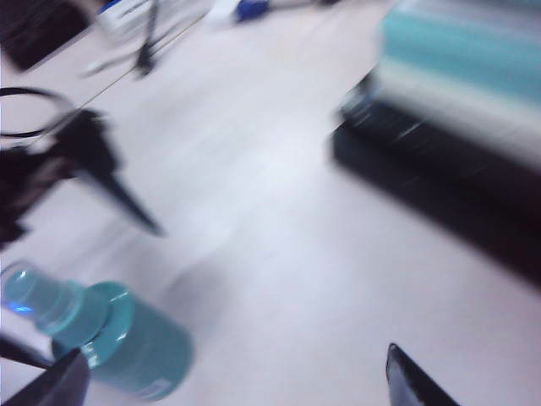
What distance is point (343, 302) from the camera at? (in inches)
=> Roughly 9.3 inches from the viewpoint.
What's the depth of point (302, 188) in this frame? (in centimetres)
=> 29.7 centimetres from the camera.
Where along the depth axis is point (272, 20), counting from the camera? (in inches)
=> It's 18.0 inches away.
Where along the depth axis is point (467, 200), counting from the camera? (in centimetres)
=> That's 21.1 centimetres.
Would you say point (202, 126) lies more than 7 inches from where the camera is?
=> Yes.
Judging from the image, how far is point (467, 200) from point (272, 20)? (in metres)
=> It's about 0.344 metres.
